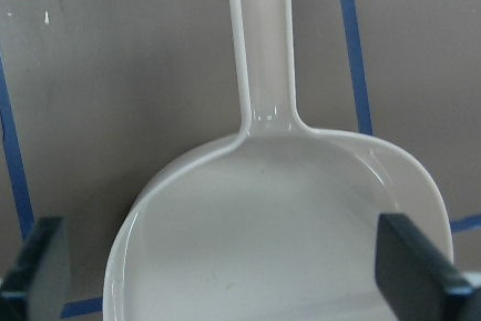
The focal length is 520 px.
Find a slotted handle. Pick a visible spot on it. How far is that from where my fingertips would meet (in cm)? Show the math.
Where the fingertips would meet: at (220, 219), depth ≈ 15.9 cm
Slotted handle: at (267, 47), depth ≈ 29.1 cm
Forward = object depth − fingertip depth = 29.1 − 15.9 = 13.2 cm
Right of the fingertips ≈ 3.6 cm
Down from the fingertips ≈ -6.5 cm
Straight-line distance = √(forward² + right² + down²) = √(13.2² + 3.6² + (-6.5)²) = 15.1 cm
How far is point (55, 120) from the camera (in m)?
0.34
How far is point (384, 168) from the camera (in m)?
0.35
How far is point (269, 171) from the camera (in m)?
0.35
